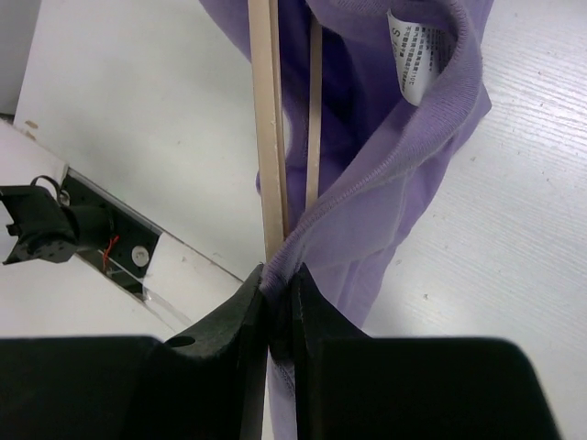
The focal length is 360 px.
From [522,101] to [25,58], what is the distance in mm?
720

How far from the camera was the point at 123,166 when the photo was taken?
0.516m

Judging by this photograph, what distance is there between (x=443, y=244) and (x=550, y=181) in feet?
0.357

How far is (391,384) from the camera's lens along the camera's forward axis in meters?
0.031

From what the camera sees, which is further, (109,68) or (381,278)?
(109,68)

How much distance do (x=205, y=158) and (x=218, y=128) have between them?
4.1 cm

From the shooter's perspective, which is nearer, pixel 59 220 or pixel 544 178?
pixel 544 178

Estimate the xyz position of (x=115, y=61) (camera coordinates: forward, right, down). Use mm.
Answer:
(507, -255, -227)

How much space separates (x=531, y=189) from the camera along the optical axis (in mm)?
331

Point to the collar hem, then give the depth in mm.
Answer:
[367,183], 128 mm

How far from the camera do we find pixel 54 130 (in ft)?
1.851

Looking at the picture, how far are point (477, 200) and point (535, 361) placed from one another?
0.534 feet

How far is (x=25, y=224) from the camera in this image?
389 millimetres

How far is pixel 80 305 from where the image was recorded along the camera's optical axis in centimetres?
57.4

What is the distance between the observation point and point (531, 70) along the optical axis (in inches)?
12.75

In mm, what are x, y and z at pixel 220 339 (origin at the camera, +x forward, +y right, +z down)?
(73, -15, 24)

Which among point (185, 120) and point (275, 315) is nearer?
point (275, 315)

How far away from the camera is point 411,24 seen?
0.120 meters
